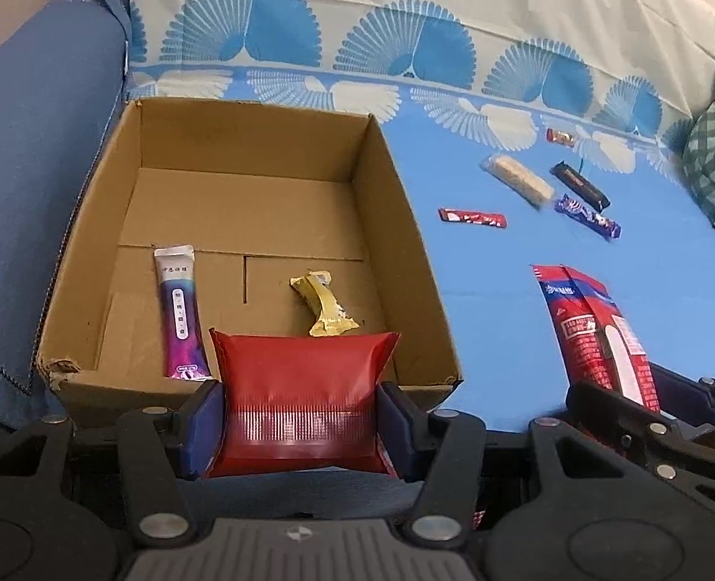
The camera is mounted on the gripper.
How much extra distance from the camera does the purple bar near <588, 217> have compared with the purple stick sachet near <178, 312>?
(a) 0.50m (b) 0.83m (c) 1.37m (d) 0.30m
Answer: d
Taking depth into account, what's the distance between the purple stick sachet near <178, 312> and the small red-gold candy near <561, 136>?
(a) 0.56m (b) 0.83m
Answer: b
please estimate depth for the pale rice bar near <518, 179>
(a) 0.69m (b) 0.27m (c) 0.43m (d) 1.12m
Answer: a
With the thin red stick near <473, 217> as zero, what's the depth of the small red-gold candy near <561, 136>?
(a) 0.12m (b) 0.23m (c) 0.82m (d) 0.43m
Answer: b
